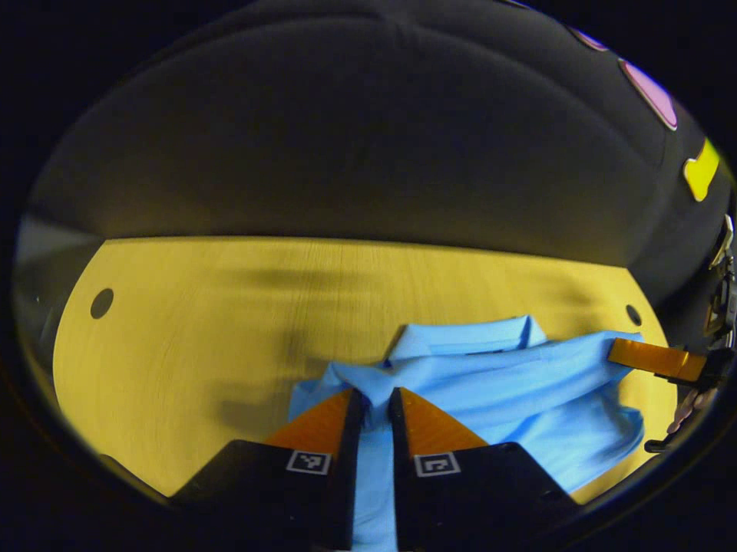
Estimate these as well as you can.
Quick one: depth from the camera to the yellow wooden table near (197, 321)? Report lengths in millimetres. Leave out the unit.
236

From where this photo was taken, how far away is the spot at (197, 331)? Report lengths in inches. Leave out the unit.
9.0

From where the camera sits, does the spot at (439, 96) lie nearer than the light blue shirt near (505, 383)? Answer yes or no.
yes

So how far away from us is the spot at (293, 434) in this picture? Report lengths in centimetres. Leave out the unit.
7.7

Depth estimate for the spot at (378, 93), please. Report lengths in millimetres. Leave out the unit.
116

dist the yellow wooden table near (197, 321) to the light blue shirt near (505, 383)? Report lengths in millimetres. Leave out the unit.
327

